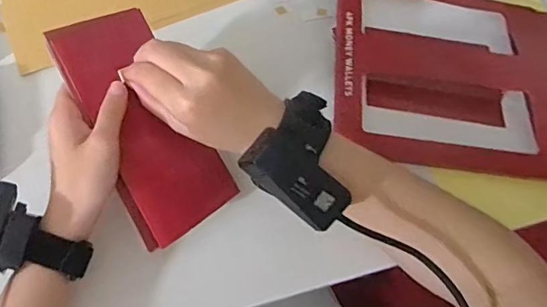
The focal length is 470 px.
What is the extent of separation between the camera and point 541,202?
1.594ft

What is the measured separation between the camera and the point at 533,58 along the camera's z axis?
0.527m

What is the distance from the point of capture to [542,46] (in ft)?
1.761

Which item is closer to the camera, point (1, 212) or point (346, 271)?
point (1, 212)

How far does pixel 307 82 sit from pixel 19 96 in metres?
0.279

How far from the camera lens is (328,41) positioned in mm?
498

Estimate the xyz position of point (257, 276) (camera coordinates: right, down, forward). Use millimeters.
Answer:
(-17, 96, 399)

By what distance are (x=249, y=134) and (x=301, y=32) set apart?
20.8cm

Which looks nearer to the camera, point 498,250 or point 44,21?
point 498,250

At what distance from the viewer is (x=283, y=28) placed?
19.62 inches

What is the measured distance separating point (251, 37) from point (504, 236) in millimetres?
265

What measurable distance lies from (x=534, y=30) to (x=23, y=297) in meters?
0.530

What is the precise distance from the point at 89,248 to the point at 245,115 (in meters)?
0.148

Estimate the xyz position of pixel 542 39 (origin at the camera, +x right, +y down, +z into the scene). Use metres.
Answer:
(0.257, -0.117, 0.539)

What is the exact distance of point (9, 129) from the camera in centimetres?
39.4

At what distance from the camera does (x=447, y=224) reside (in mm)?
375

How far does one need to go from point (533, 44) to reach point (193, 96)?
38.6 centimetres

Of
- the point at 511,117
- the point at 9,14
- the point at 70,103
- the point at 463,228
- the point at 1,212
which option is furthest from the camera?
the point at 511,117

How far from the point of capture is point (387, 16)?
1.667 ft

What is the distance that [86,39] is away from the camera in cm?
33.8

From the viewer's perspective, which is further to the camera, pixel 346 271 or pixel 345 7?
pixel 345 7

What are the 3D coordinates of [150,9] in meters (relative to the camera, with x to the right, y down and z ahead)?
(-0.135, -0.158, 0.493)

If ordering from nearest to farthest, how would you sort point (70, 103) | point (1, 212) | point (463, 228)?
point (1, 212), point (70, 103), point (463, 228)
